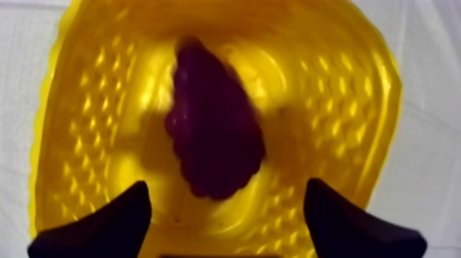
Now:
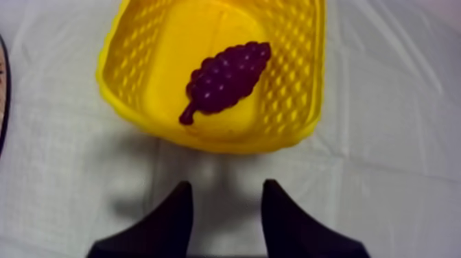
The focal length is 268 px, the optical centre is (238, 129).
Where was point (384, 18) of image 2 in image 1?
out of view
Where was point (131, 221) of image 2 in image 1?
out of view
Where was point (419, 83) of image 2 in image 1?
out of view
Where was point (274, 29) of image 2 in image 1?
[308, 94]
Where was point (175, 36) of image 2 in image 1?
[155, 95]
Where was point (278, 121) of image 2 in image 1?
[276, 251]
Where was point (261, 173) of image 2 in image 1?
out of view
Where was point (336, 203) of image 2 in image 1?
out of view
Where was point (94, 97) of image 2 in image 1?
hidden
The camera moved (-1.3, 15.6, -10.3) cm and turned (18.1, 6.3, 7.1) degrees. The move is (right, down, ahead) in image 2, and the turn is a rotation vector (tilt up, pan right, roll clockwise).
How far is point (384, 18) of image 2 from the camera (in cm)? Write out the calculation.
Same point in image 1: out of view, so can't triangulate
Estimated depth ≈ 39.8 cm
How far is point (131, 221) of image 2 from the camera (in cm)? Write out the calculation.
Same point in image 1: out of view, so can't triangulate
Estimated depth ≈ 25.1 cm
